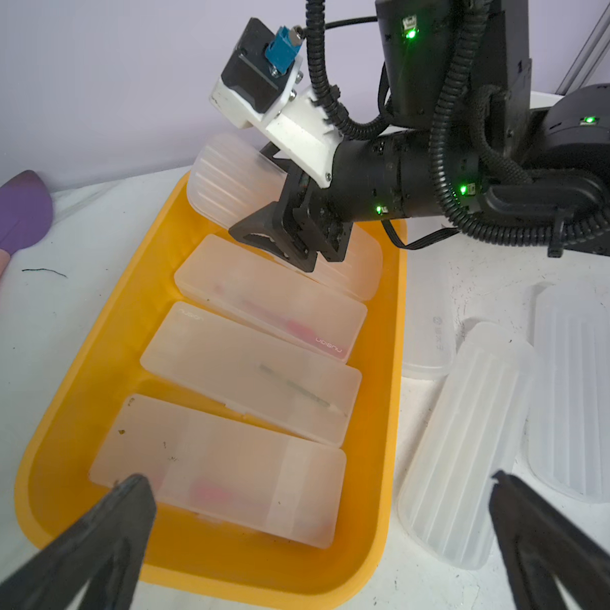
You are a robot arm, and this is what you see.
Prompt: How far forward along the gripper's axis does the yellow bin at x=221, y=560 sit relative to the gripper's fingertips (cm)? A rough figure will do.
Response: Approx. 7 centimeters

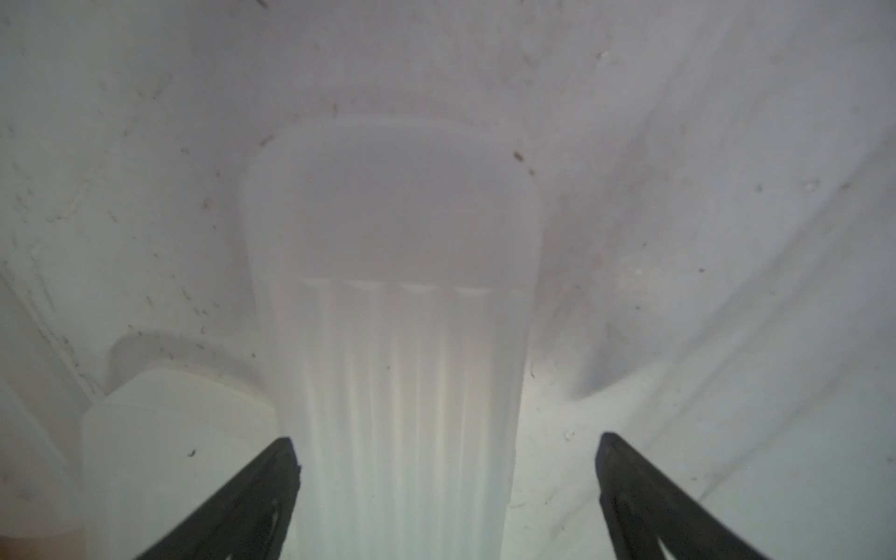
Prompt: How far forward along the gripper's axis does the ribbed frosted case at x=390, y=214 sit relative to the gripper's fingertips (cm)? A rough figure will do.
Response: Approx. 3 centimeters

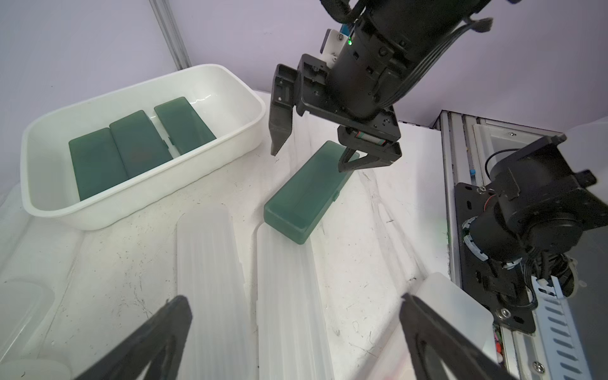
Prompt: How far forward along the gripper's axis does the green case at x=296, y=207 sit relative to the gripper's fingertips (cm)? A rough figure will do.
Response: Approx. 19 centimeters

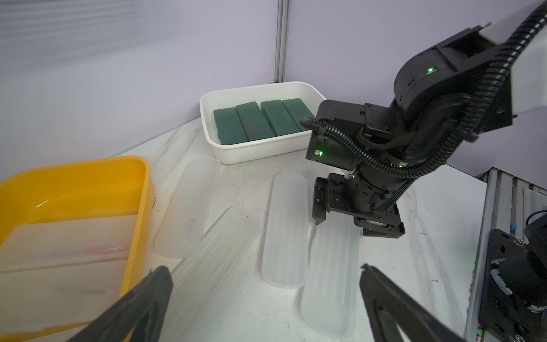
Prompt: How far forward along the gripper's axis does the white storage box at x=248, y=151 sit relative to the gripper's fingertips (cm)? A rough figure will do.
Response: Approx. 35 centimeters

